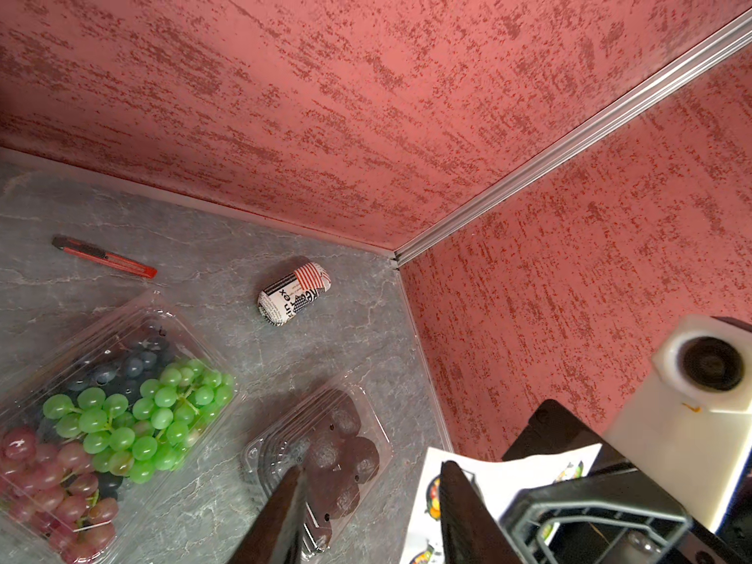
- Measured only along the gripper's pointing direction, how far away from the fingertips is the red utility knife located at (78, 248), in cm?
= 29.5
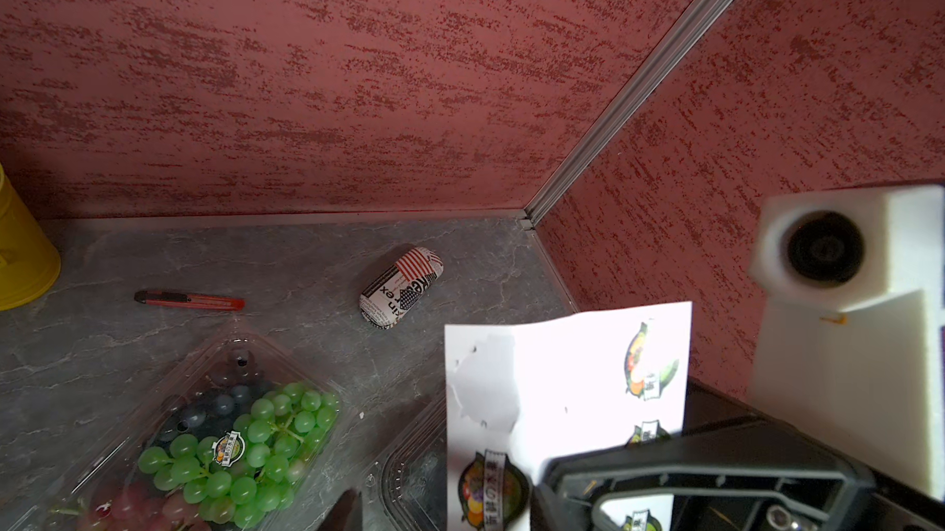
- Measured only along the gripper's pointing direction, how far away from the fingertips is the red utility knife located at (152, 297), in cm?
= 28.2
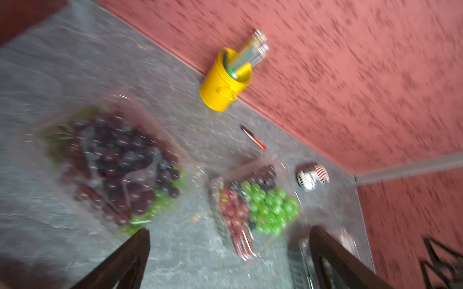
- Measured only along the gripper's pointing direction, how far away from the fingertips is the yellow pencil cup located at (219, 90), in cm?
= 34.2
